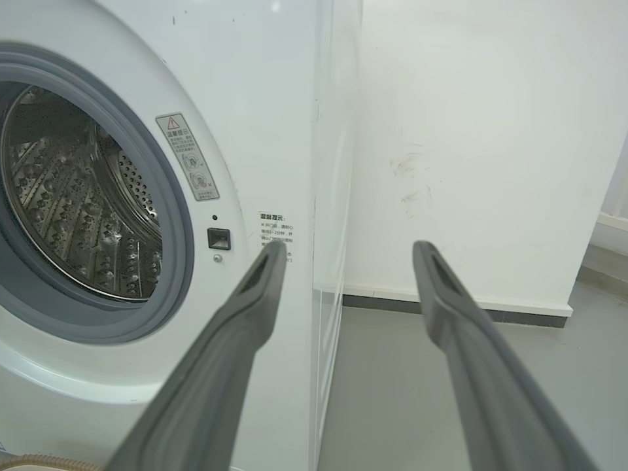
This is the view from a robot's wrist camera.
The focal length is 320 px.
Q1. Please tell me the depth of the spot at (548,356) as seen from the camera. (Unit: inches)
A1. The spot at (548,356) sits about 32.8 in away.

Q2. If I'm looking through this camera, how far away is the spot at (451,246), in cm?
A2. The depth is 91.2 cm.

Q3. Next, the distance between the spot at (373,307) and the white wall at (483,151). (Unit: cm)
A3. About 56.7 cm apart.

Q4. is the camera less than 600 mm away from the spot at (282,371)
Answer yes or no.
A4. yes

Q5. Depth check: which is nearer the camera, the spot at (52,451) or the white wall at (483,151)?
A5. The spot at (52,451) is nearer.

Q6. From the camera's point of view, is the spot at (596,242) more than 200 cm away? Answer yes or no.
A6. no

